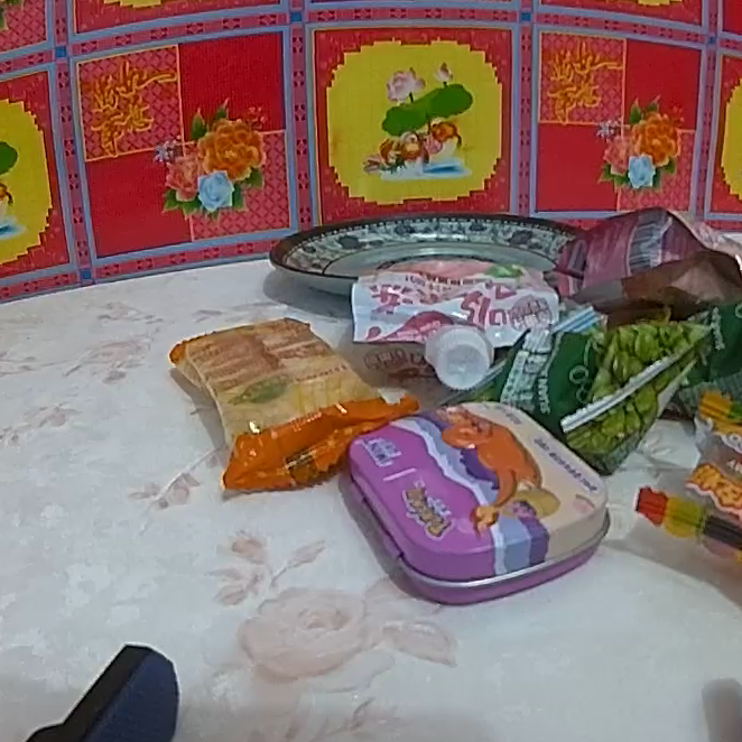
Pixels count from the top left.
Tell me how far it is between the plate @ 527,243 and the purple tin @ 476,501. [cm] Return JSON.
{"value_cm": 29}
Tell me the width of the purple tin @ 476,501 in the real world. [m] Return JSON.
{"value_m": 0.05}
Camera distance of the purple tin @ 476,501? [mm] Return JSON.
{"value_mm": 141}
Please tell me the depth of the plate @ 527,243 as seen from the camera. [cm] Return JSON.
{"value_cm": 39}
